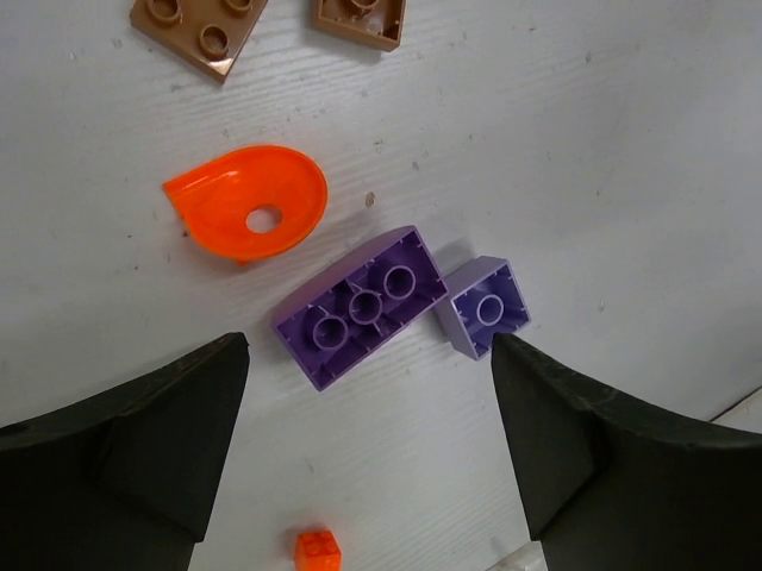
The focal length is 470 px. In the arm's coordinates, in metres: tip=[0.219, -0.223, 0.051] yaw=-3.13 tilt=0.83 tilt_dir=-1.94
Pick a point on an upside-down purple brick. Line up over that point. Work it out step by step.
Upside-down purple brick: at (363, 307)
Spot straight below the gripper: (344, 329)
Offset right in the image ~ 0.009 m
Offset up in the image ~ 0.007 m
Image right, in the arm's axes = (cos(yaw), sin(yaw)) = (cos(-3.13), sin(-3.13)) = (-1.000, -0.012)
Image up, in the arm's axes = (-sin(yaw), cos(yaw)) = (0.012, -1.000)
Move = offset right * image right + offset up * image up = 0.009 * (-1.000, -0.012) + 0.007 * (0.012, -1.000) = (-0.009, -0.007) m
Target = tip + move = (0.219, -0.223) + (-0.009, -0.007) = (0.210, -0.230) m
Distance to move = sqrt((-0.009)**2 + (-0.007)**2) = 0.011 m
Lined up before moving (within 0.02 m)? 0.011 < 0.02, so yes
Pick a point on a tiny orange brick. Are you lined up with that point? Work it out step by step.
Tiny orange brick: at (318, 551)
Spot straight below the gripper: (344, 329)
Offset right in the image ~ -0.009 m
Offset up in the image ~ -0.097 m
Image right, in the arm's axes = (cos(yaw), sin(yaw)) = (cos(-3.13), sin(-3.13)) = (-1.000, -0.012)
Image up, in the arm's axes = (-sin(yaw), cos(yaw)) = (0.012, -1.000)
Move = offset right * image right + offset up * image up = -0.009 * (-1.000, -0.012) + (-0.097) * (0.012, -1.000) = (0.008, 0.097) m
Target = tip + move = (0.219, -0.223) + (0.008, 0.097) = (0.227, -0.126) m
Distance to move = sqrt(0.008**2 + 0.097**2) = 0.097 m
Lined up (within 0.02 m)? 0.097 >= 0.02, so no
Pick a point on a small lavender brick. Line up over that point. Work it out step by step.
Small lavender brick: at (487, 307)
Spot straight below the gripper: (344, 329)
Offset right in the image ~ 0.064 m
Offset up in the image ~ 0.002 m
Image right, in the arm's axes = (cos(yaw), sin(yaw)) = (cos(-3.13), sin(-3.13)) = (-1.000, -0.012)
Image up, in the arm's axes = (-sin(yaw), cos(yaw)) = (0.012, -1.000)
Move = offset right * image right + offset up * image up = 0.064 * (-1.000, -0.012) + 0.002 * (0.012, -1.000) = (-0.064, -0.003) m
Target = tip + move = (0.219, -0.223) + (-0.064, -0.003) = (0.155, -0.226) m
Distance to move = sqrt((-0.064)**2 + (-0.003)**2) = 0.064 m
Lined up before moving (within 0.02 m)? 0.064 >= 0.02, so no
